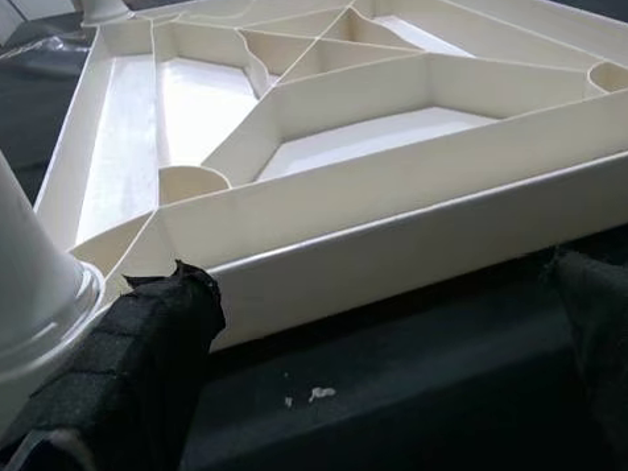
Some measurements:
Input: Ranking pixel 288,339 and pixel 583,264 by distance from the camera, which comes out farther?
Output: pixel 288,339
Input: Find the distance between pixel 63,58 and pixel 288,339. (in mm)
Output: 529
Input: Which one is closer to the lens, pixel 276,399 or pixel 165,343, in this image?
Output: pixel 165,343
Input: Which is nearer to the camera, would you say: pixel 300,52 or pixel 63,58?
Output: pixel 300,52
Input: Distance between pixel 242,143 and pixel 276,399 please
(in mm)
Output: 143
